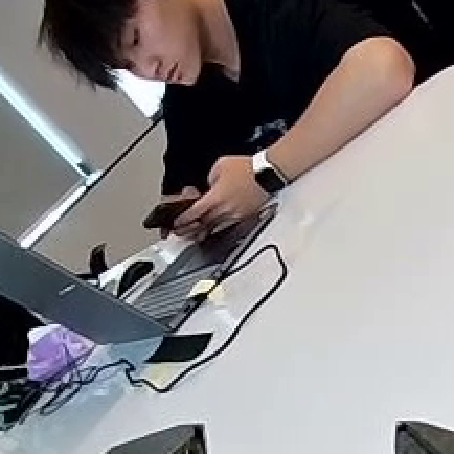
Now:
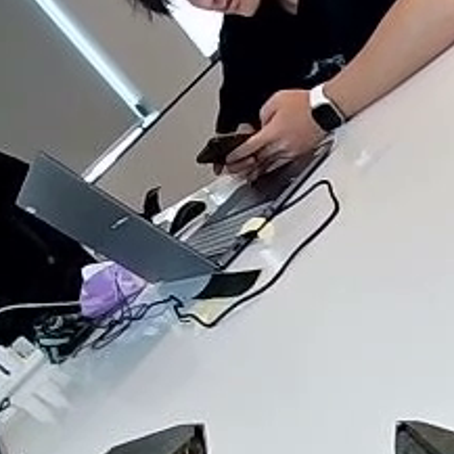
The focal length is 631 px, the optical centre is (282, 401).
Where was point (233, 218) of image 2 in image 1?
[182, 279]
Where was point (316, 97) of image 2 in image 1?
[259, 162]
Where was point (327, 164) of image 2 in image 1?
[273, 226]
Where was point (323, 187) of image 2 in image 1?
[270, 251]
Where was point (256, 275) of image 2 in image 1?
[208, 338]
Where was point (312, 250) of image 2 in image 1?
[263, 313]
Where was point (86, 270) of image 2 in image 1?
[33, 334]
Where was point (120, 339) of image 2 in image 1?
[70, 404]
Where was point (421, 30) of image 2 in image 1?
[354, 102]
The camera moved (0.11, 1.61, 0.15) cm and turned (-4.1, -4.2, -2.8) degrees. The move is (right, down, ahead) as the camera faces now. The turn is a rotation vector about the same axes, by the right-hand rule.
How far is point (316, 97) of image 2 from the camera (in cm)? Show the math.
Match in image 1: (259, 162)
Lens distortion: small
With the camera's turn undone = (259, 162) rotated by (4.1, 4.2, 2.8) degrees = (318, 109)
Shift in y = 109 − 97 = 12 px
Pixels from centre = 109 − 401 = -292 px
Depth = (focal length × move down − pixels from centre × move ahead) / shift = (631 × 1.61 − (-292) × 0.15) / 12 = (1015.91 − (-43.8)) / 12 = 1059.71 / 12 = 88.3 cm
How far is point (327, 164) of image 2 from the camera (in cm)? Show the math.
Match in image 1: (273, 226)
Lens distortion: small
With the camera's turn undone = (273, 226) rotated by (4.1, 4.2, 2.8) degrees = (330, 177)
Shift in y = 177 − 164 = 13 px
Pixels from centre = 177 − 401 = -224 px
Depth = (focal length × move down − pixels from centre × move ahead) / shift = (631 × 1.61 − (-224) × 0.15) / 13 = (1015.91 − (-33.6)) / 13 = 1049.51 / 13 = 80.7 cm
